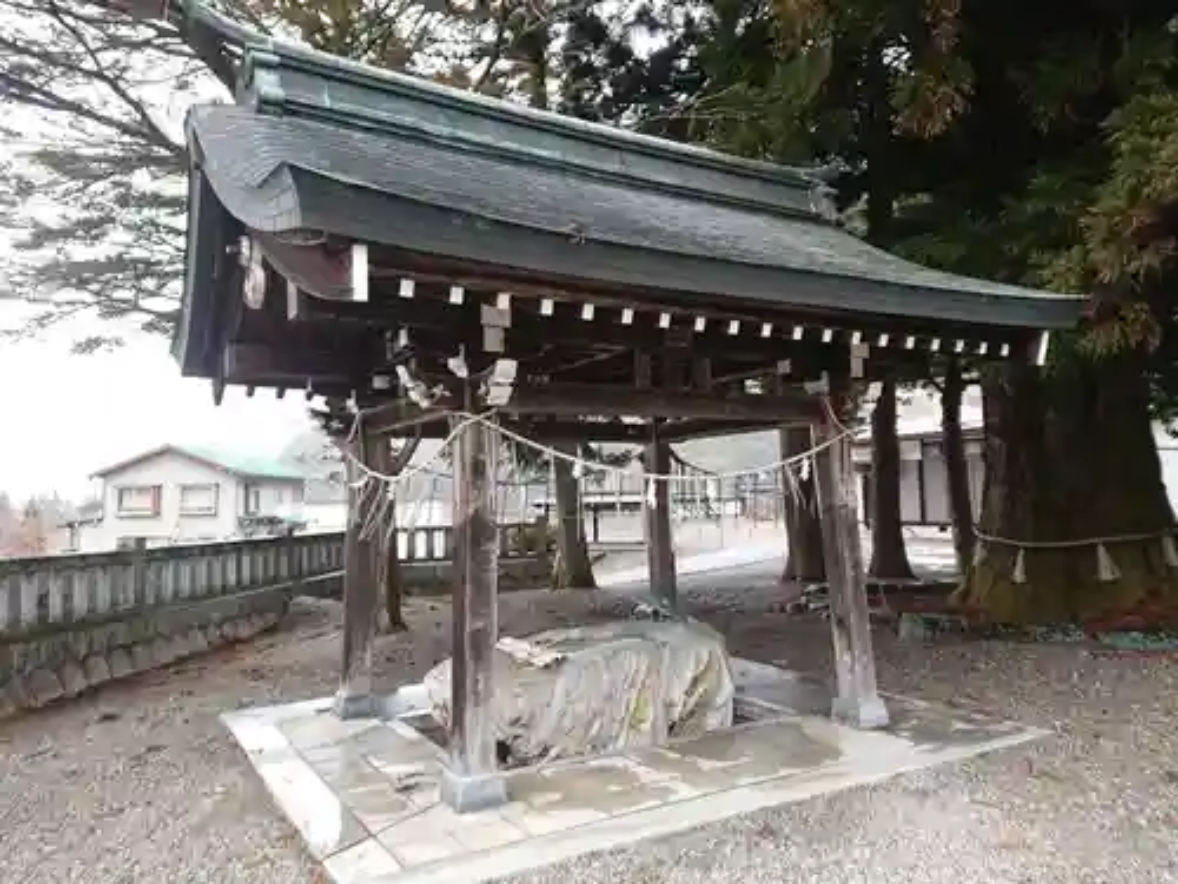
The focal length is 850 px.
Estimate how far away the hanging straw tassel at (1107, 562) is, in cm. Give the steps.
Opposite edges: (1102, 542), (1103, 582)
True size ≈ 36.2 cm
Size in pixels = √((1103 - 1102)² + (582 - 542)²) = 40 px
Distance = focal length × true size / size in pixels = 850 × 36.2 / 40 = 769.3 cm
